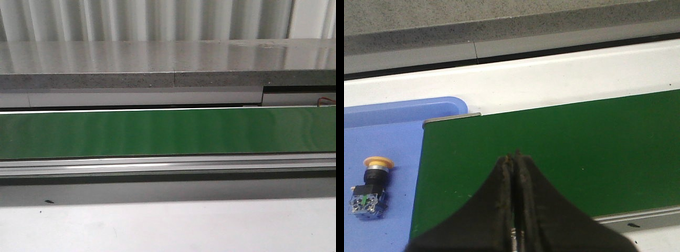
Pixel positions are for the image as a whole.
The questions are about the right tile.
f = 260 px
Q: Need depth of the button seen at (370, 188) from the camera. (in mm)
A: 330
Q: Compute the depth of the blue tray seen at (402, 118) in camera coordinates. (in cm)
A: 42.5
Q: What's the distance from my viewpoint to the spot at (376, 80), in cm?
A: 50.4
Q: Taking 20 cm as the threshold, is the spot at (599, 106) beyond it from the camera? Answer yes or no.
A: yes
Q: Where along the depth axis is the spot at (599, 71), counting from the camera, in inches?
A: 18.7
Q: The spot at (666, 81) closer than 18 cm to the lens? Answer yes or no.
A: no
